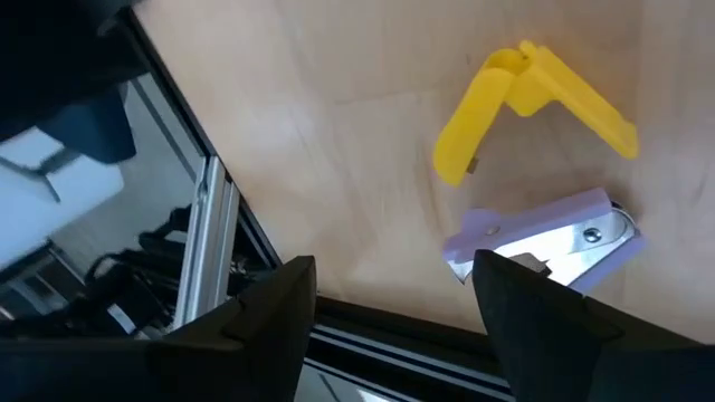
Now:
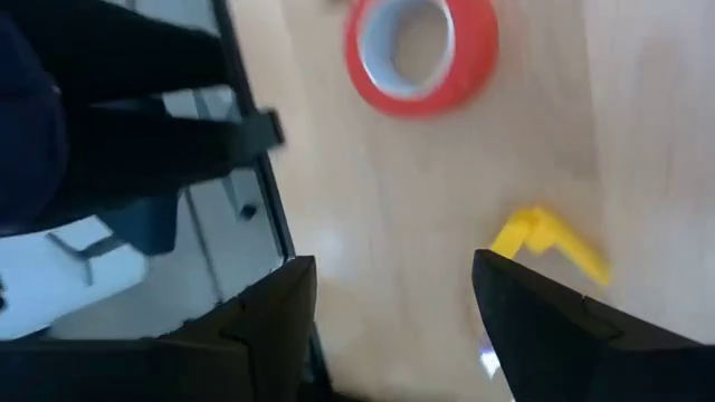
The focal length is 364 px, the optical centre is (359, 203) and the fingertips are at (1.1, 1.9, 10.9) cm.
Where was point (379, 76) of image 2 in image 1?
out of view
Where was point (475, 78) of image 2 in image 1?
out of view
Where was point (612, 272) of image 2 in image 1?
[640, 139]
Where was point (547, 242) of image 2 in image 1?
[542, 100]
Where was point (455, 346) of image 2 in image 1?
[417, 241]
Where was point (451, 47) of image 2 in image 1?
out of view
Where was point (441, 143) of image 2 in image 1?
out of view
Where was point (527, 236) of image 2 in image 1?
[510, 90]
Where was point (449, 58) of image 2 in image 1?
out of view
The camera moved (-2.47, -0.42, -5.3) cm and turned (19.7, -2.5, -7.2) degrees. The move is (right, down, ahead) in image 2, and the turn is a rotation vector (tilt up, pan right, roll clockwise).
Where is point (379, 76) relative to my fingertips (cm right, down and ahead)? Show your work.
In image 1: out of view, so can't triangulate
Estimated depth ≈ 15.3 cm
Right of the camera = (x - centre x) · depth / focal length = (379 - 359) · 15.3 / 364 = 0.8 cm
Down from the camera = (y - centre y) · depth / focal length = (76 - 203) · 15.3 / 364 = -5.3 cm
From the fingertips = (right, down, depth) - fingertips = (0.8, -5.3, 15.3) - (1.1, 1.9, 10.9) = (-0.3, -7.2, 4.4) cm
Between the fingers? no
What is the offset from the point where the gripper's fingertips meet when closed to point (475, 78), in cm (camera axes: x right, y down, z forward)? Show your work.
In image 1: out of view, so can't triangulate
Estimated depth ≈ 13.9 cm
Right of the camera = (x - centre x) · depth / focal length = (475 - 359) · 13.9 / 364 = 4.4 cm
Down from the camera = (y - centre y) · depth / focal length = (78 - 203) · 13.9 / 364 = -4.8 cm
From the fingertips = (right, down, depth) - fingertips = (4.4, -4.8, 13.9) - (1.1, 1.9, 10.9) = (3.3, -6.7, 3.0) cm
Between the fingers? no
